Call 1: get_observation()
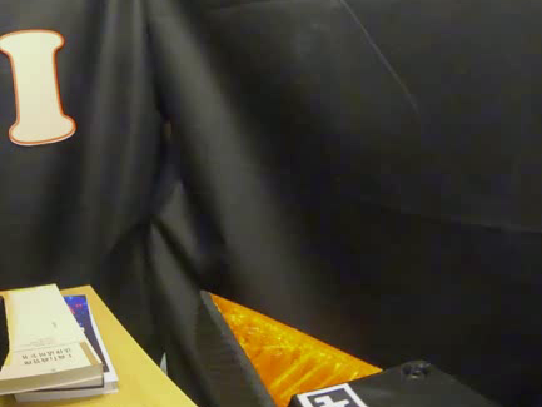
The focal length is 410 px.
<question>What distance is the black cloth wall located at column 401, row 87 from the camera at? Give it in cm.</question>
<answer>59.9 centimetres.</answer>
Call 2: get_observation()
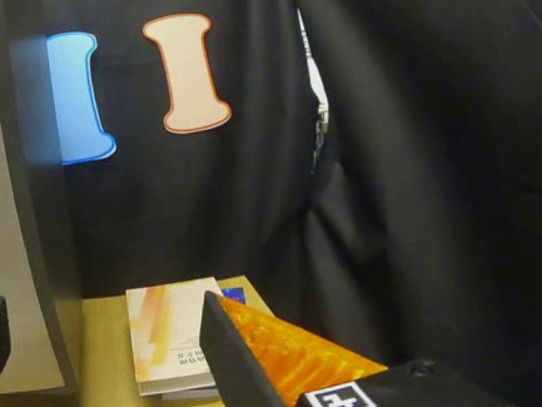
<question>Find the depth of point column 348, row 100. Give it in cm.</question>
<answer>90.0 centimetres.</answer>
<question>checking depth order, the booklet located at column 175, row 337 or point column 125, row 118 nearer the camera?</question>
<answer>The booklet located at column 175, row 337.</answer>
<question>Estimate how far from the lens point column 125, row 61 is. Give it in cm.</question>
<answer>79.9 centimetres.</answer>
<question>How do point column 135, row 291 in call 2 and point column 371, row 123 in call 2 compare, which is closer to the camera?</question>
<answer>Point column 135, row 291 in call 2.</answer>
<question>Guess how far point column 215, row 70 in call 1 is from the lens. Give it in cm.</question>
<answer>84.4 centimetres.</answer>
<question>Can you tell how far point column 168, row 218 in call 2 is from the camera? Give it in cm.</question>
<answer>95.2 centimetres.</answer>
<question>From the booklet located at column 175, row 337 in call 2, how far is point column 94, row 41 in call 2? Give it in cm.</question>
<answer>64.8 centimetres.</answer>
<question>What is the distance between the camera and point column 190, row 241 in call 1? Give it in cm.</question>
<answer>99.2 centimetres.</answer>
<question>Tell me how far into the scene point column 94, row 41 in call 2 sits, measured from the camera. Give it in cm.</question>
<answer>67.3 centimetres.</answer>
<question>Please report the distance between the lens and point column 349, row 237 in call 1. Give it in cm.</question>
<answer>72.4 centimetres.</answer>
